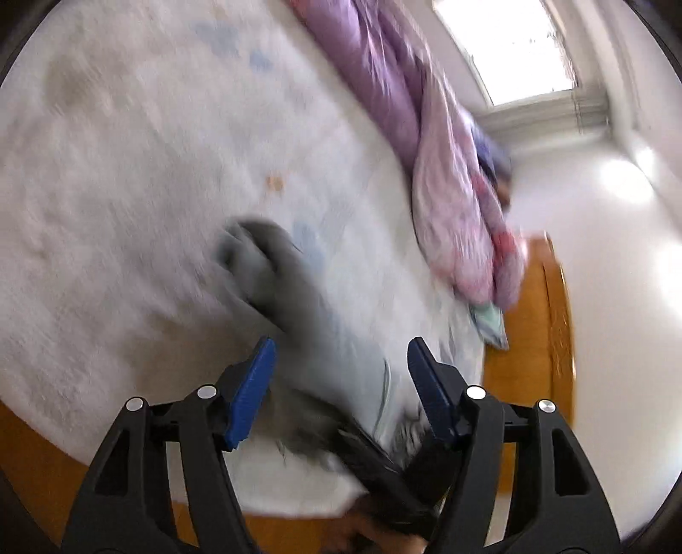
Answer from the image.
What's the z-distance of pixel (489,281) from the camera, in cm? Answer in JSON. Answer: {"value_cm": 98.3}
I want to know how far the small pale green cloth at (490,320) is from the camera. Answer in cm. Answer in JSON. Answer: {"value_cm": 126.8}
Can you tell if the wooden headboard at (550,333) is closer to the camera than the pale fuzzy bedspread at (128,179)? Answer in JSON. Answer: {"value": false}
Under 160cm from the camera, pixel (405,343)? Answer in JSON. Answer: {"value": true}
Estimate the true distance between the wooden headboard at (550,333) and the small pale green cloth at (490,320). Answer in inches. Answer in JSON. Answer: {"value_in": 18.6}
